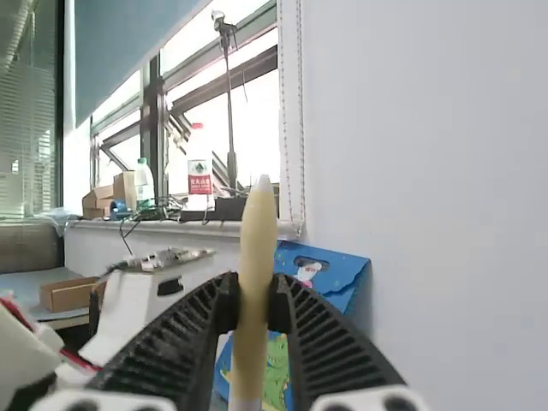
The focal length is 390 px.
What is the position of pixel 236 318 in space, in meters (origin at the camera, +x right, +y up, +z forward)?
(-0.014, -0.036, 0.122)

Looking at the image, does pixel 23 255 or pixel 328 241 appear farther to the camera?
pixel 23 255

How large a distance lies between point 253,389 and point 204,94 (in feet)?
3.776

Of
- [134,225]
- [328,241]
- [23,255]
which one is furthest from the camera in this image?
[23,255]

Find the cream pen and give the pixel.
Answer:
[256,223]

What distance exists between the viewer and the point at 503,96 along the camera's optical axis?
16.64 inches

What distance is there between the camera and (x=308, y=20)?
2.182 feet

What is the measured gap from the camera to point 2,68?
2316mm

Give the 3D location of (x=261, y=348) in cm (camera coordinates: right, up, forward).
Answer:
(-0.7, -4.7, 12.7)

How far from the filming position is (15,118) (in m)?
2.317

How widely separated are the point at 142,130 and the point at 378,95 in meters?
1.174

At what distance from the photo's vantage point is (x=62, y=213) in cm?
215.6

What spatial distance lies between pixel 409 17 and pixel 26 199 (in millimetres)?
2422

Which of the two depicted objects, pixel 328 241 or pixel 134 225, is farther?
pixel 134 225

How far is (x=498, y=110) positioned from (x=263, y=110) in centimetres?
59.3

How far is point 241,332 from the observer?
12.5 cm

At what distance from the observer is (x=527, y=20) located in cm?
40.6

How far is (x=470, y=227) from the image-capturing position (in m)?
0.446
